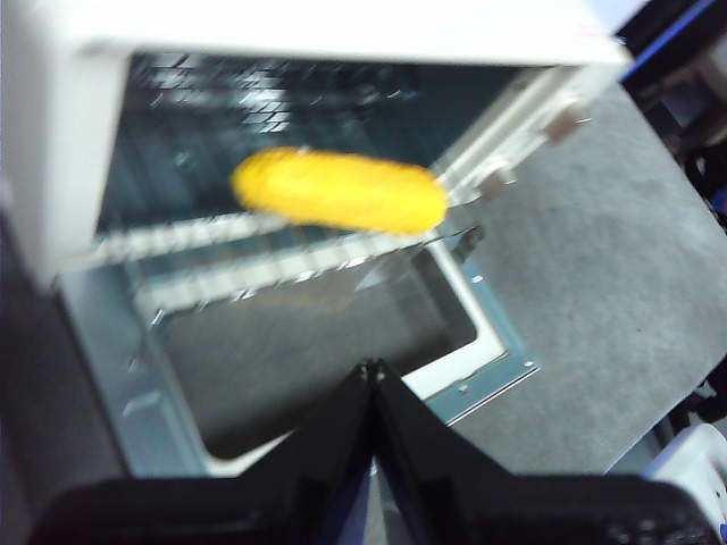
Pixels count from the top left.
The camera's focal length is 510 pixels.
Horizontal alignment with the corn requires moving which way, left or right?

Left.

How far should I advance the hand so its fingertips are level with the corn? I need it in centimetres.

Around 19.1 cm.

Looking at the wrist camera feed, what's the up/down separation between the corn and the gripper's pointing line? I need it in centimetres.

Up by 1.3 cm.

